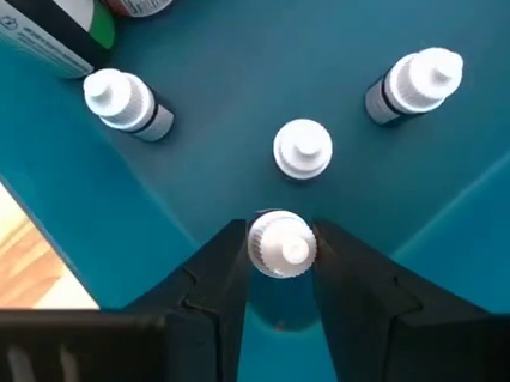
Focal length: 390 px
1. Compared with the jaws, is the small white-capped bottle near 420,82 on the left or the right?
right
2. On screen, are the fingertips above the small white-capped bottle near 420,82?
no
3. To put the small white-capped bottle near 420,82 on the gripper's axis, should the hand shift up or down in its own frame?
up
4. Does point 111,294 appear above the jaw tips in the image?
no
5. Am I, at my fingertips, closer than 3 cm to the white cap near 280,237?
yes
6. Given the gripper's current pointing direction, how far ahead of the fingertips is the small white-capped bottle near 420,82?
1.0 cm
